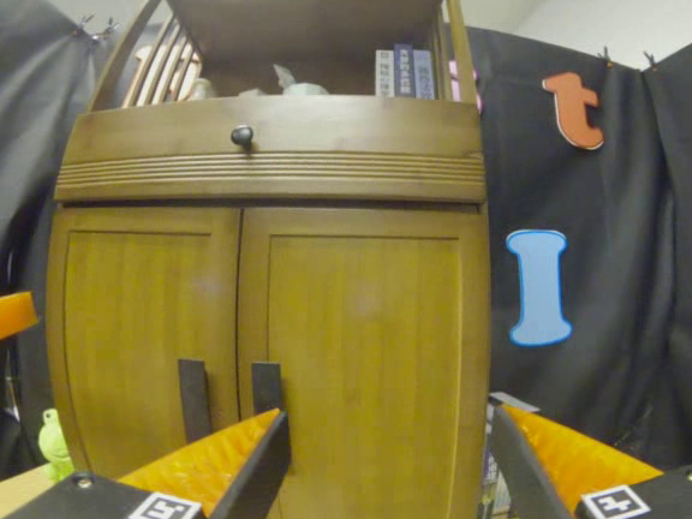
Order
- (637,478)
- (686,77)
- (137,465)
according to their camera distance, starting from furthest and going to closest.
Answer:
(686,77), (137,465), (637,478)

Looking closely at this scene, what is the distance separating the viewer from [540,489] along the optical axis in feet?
0.277

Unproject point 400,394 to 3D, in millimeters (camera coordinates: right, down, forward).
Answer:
(58, 170, 398)

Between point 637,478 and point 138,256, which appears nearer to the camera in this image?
point 637,478

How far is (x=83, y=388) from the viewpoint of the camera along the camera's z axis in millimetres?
382

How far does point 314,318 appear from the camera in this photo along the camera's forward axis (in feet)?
1.350

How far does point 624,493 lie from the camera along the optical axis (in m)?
0.062

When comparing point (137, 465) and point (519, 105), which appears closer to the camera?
point (137, 465)

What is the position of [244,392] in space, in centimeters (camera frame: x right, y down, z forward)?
(-11.5, 16.5, 39.3)

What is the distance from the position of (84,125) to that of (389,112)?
42.8 centimetres

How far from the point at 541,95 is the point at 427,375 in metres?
0.959

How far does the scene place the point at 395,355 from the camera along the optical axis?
1.326 feet

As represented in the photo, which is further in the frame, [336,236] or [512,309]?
[512,309]

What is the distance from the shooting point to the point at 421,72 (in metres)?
0.687

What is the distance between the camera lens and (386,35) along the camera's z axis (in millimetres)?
751

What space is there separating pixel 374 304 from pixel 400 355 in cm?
6.9

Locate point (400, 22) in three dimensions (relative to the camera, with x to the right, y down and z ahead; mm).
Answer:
(107, -604, 705)

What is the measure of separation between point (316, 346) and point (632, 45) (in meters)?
1.594

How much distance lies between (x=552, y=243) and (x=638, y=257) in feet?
0.816

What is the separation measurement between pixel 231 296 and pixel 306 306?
8.6 centimetres

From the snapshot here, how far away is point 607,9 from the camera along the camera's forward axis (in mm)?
1060

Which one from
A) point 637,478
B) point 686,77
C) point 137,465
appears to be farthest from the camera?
point 686,77

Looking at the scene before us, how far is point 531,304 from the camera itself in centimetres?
85.1
